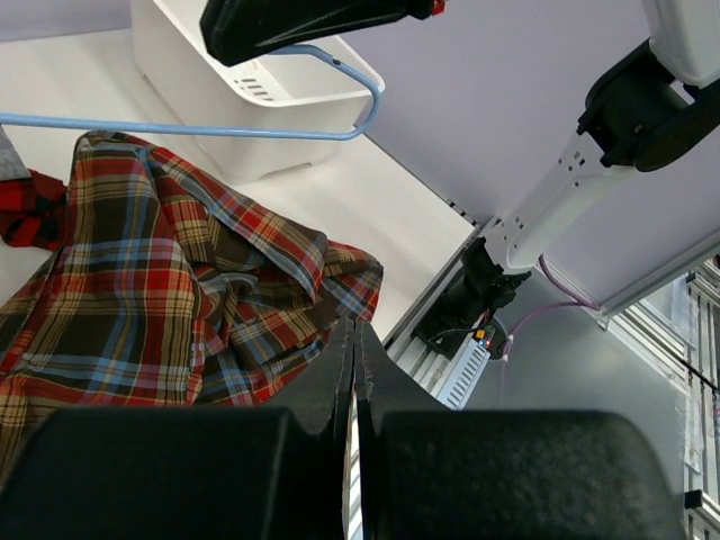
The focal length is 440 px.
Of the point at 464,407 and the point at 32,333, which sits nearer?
the point at 32,333

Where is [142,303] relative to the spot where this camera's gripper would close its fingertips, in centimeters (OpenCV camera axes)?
(-19.5, 0.7, 24.2)

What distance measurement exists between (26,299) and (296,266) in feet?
0.847

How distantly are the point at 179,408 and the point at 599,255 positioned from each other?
3.123 ft

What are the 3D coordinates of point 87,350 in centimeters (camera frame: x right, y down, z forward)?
(-23.9, 6.6, 37.8)

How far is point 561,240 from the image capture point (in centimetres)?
88.1

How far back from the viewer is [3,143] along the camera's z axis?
1.384 feet

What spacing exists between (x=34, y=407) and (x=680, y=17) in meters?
0.553

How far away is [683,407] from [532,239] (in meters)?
0.580

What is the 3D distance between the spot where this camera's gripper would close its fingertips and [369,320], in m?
0.474

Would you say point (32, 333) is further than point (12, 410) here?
Yes

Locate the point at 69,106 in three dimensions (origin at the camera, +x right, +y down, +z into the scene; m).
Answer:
(-0.420, -0.241, 0.622)

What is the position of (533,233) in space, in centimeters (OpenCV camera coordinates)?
(20.7, -4.9, 52.5)

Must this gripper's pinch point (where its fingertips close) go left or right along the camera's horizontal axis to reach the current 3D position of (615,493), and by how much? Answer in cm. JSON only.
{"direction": "right", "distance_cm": 2.0}

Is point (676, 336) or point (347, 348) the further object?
point (676, 336)

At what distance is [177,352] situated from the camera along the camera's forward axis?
1.246 ft

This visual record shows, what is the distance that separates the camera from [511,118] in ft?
2.667

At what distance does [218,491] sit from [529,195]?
21.49 inches

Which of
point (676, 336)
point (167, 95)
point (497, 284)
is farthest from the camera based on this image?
point (676, 336)

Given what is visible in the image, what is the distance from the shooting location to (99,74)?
2.243 ft

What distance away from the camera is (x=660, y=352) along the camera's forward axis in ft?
2.958

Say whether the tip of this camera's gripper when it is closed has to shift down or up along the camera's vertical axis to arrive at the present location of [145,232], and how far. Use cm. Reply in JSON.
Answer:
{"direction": "up", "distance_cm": 5.8}

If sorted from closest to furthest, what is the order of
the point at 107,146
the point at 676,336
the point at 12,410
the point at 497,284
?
the point at 12,410, the point at 107,146, the point at 497,284, the point at 676,336

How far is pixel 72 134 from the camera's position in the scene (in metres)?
0.596

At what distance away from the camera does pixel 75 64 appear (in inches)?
26.61

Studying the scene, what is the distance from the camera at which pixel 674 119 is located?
373 millimetres

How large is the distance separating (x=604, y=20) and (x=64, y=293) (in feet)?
2.662
